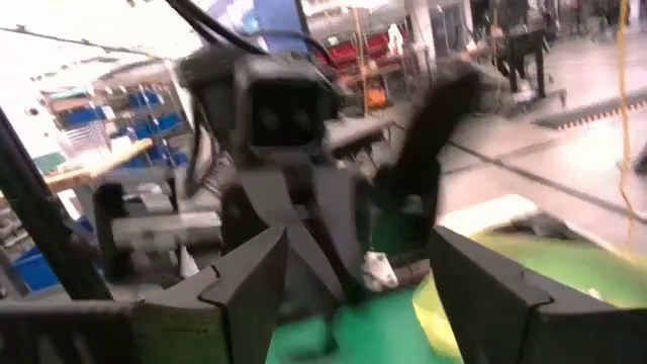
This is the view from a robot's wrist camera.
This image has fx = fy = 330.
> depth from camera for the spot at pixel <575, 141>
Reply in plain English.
It's roughly 287 cm from the lens.
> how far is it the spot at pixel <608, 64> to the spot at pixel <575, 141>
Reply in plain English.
They're about 256 cm apart.
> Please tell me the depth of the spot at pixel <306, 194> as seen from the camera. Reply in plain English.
I'd estimate 19 cm.
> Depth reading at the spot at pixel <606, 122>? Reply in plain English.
The spot at pixel <606, 122> sits about 307 cm away.
